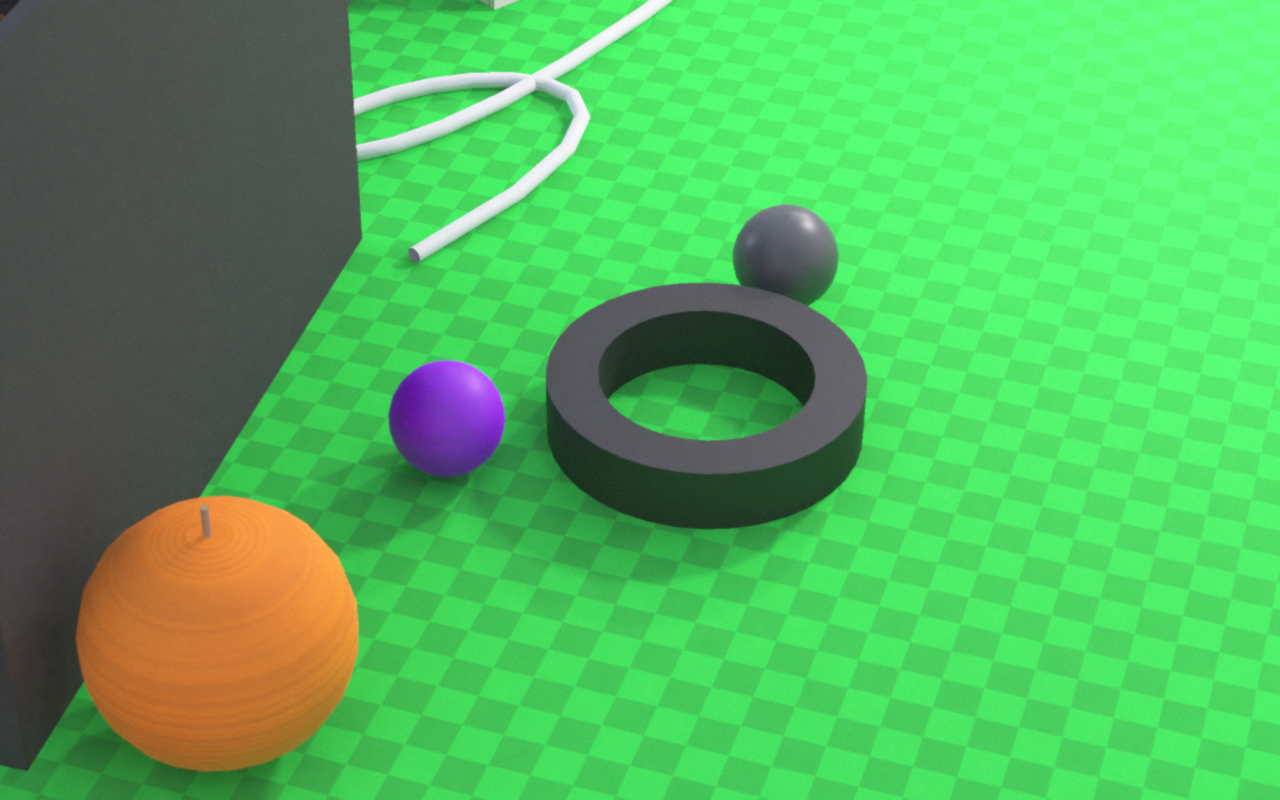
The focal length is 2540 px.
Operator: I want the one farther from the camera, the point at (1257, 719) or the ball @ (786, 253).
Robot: The ball @ (786, 253)
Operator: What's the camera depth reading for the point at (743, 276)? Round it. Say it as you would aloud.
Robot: Ninety-four centimetres
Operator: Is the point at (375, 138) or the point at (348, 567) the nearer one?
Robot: The point at (348, 567)
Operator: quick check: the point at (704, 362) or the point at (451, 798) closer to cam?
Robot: The point at (451, 798)
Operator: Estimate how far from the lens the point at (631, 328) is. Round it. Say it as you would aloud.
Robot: Ninety-one centimetres
